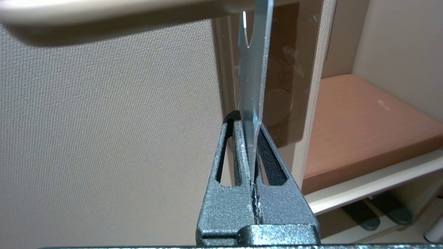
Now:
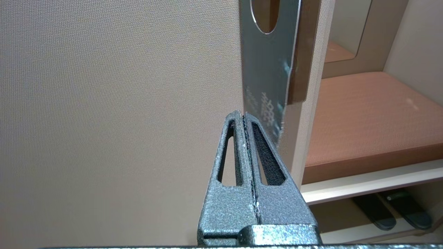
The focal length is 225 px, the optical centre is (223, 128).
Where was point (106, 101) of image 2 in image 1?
[41, 165]
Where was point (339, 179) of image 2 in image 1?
[326, 190]
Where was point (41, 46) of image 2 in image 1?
out of view
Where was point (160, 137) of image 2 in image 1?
[124, 196]
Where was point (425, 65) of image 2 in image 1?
[390, 67]
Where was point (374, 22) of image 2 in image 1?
[340, 27]
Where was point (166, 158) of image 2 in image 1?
[136, 217]
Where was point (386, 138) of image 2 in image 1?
[366, 143]
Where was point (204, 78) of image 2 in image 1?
[173, 122]
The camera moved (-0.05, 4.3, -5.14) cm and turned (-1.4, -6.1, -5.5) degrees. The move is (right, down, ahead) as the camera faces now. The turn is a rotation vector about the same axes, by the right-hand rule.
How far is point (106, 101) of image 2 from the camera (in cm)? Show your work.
Same point in image 1: (41, 165)
Lens distortion: small
Corrected for the turn = (41, 165) rotated by (1.4, 6.1, 5.5) degrees = (76, 142)
Parallax in y = 142 - 101 = 41 px
Pixels from centre = 142 - 128 = 14 px
Depth = (focal length * move down - pixels from centre * move ahead) / parallax = (225 * 4.3 - 14 * (-5.14)) / 41 = (967.5 - (-71.96)) / 41 = 1039.46 / 41 = 25.4 cm
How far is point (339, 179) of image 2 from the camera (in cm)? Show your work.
Same point in image 1: (326, 190)
Lens distortion: small
Corrected for the turn = (326, 190) rotated by (1.4, 6.1, 5.5) degrees = (349, 199)
Parallax in y = 199 - 179 = 20 px
Pixels from centre = 199 - 128 = 71 px
Depth = (focal length * move down - pixels from centre * move ahead) / parallax = (225 * 4.3 - 71 * (-5.14)) / 20 = (967.5 - (-364.94)) / 20 = 1332.44 / 20 = 66.6 cm
